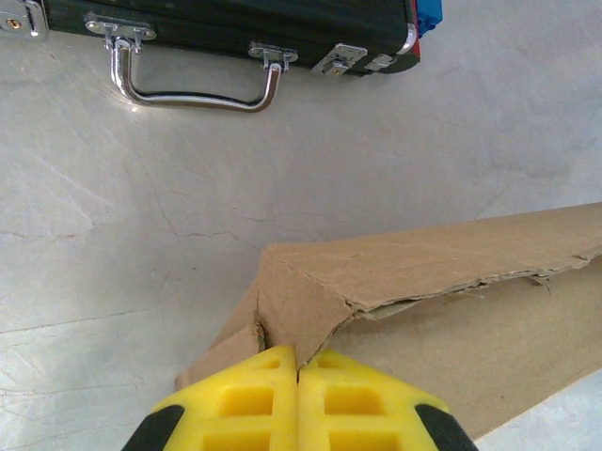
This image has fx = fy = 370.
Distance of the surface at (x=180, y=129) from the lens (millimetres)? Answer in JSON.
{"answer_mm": 246}

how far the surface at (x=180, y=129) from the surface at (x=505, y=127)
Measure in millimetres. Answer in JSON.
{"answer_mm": 358}

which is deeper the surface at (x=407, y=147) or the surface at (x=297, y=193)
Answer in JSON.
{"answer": "surface at (x=407, y=147)"}

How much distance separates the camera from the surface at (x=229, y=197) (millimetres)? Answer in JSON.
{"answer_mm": 256}

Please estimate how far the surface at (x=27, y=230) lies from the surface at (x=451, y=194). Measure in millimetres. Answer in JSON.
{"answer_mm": 341}

